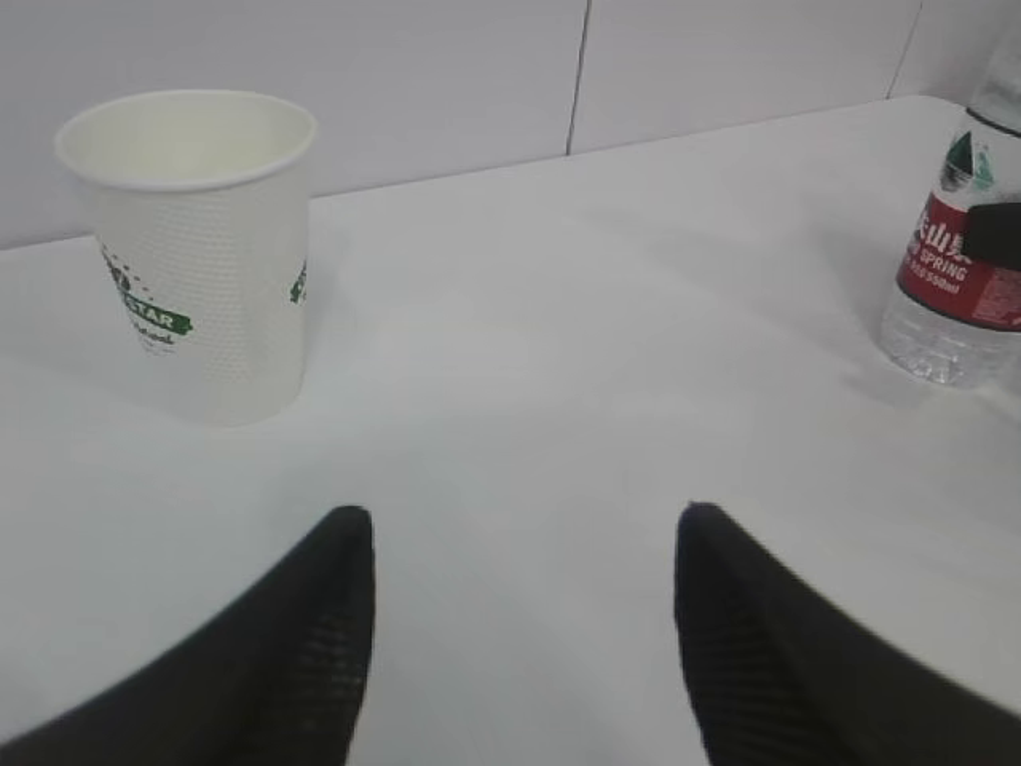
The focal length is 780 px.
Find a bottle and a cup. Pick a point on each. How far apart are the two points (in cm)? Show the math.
Bottle: pixel (961, 241), depth ≈ 35.0 cm
Cup: pixel (198, 265), depth ≈ 27.3 cm
Gap in the image plane ≈ 30.8 cm
Depth gap = 35.0 - 27.3 = 7.7 cm
Straight-line distance = sqrt(gap in the image plane^2 + depth gap^2) = sqrt(30.8^2 + 7.7^2) = 31.7 cm
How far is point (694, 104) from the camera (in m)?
0.655
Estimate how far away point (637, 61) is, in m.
0.595
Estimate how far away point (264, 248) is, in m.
0.285
